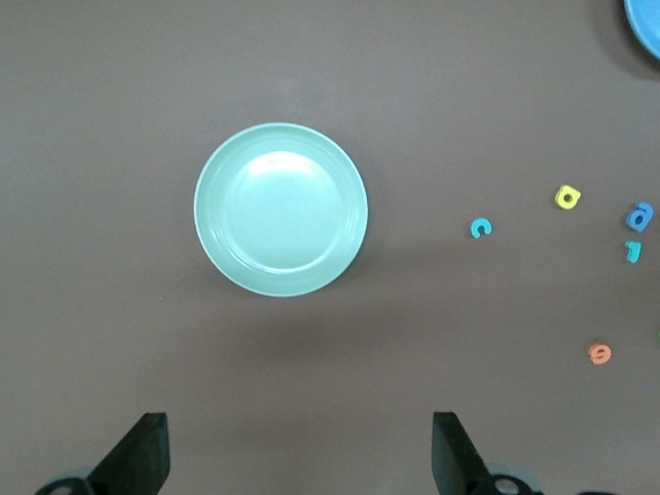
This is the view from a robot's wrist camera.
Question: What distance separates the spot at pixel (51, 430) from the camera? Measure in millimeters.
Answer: 573mm

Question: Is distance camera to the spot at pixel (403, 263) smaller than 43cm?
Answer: nope

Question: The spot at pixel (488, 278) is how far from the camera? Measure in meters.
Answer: 0.556m

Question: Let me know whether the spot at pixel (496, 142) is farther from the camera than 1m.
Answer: nope

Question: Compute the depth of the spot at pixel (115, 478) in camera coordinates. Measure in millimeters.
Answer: 113mm

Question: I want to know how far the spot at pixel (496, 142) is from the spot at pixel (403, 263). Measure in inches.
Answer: 7.1in

